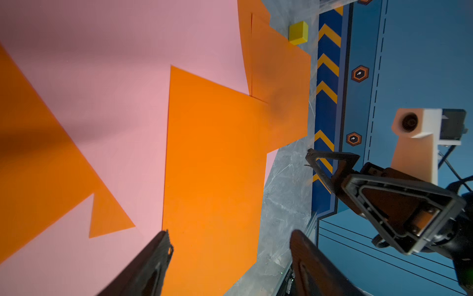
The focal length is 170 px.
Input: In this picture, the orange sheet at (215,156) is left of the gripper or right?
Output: left
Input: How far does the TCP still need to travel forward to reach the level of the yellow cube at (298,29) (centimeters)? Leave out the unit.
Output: 33.4
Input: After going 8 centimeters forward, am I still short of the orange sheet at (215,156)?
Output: Yes
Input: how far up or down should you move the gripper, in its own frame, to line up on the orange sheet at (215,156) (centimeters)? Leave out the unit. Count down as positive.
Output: 2.4
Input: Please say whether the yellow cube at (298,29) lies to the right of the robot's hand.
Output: Yes
